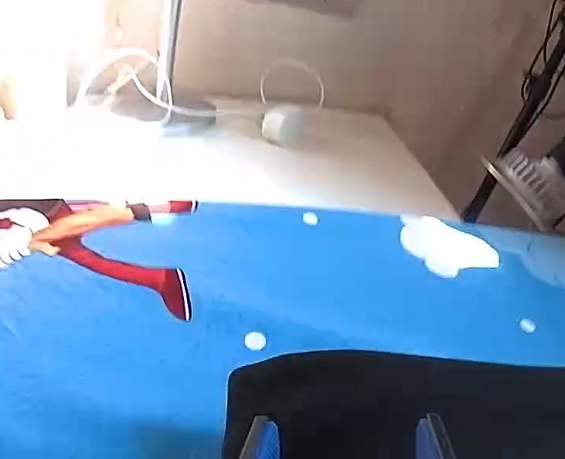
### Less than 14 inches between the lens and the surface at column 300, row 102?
no

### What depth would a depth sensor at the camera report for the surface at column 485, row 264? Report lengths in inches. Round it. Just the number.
15

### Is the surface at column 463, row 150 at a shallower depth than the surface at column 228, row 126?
no

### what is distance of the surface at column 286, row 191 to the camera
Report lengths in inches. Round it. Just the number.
20

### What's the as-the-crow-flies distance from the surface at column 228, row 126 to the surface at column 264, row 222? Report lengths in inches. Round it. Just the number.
12

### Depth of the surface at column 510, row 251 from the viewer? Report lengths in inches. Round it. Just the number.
16

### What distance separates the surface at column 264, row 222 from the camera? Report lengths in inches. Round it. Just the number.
15

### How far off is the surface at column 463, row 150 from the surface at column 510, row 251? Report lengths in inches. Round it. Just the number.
19

